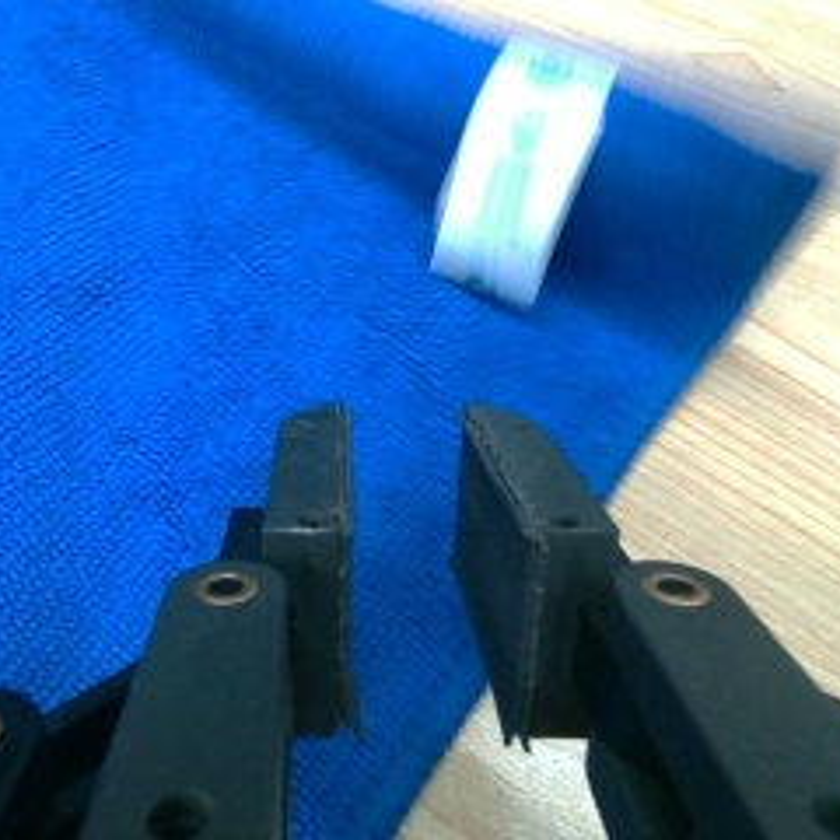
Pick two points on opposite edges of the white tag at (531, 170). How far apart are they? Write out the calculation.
True size ≈ 2.2 cm
Edges: (461, 143), (575, 188)
Size in the image = sqrt((575 - 461)^2 + (188 - 143)^2) = 123 px
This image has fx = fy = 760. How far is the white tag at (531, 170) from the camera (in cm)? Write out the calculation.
Distance from the camera = focal length * true size / size in the image = 760 * 2.2 / 123 = 13.6 cm
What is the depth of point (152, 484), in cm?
13.2
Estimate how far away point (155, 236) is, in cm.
15.4
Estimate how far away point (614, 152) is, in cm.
13.9
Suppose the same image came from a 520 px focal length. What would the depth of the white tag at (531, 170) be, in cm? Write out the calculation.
Distance from the camera = focal length * true size / size in the image = 520 * 2.2 / 123 = 9.3 cm
